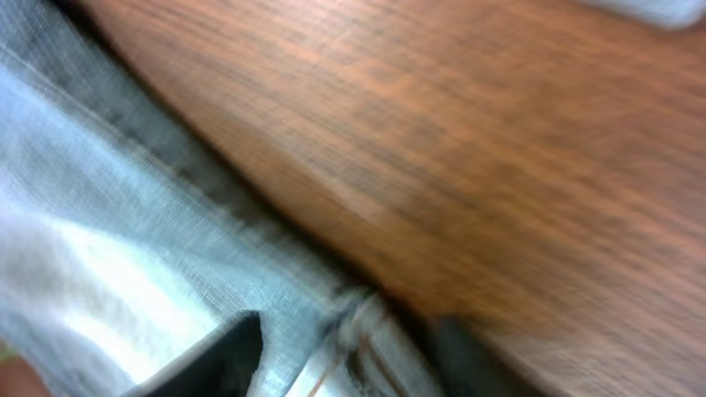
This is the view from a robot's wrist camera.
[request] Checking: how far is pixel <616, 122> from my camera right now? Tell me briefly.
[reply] Depth: 7.2 centimetres.
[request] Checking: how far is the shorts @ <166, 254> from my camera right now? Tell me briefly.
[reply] Depth: 13.1 centimetres.
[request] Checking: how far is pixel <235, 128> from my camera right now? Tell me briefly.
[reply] Depth: 11.2 centimetres.
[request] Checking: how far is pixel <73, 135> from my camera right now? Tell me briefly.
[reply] Depth: 13.5 centimetres.
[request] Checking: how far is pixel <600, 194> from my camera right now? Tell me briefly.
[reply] Depth: 7.6 centimetres.
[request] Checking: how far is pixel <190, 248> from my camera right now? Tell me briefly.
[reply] Depth: 12.4 centimetres.
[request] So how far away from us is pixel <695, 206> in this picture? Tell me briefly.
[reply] 7.0 centimetres or so.
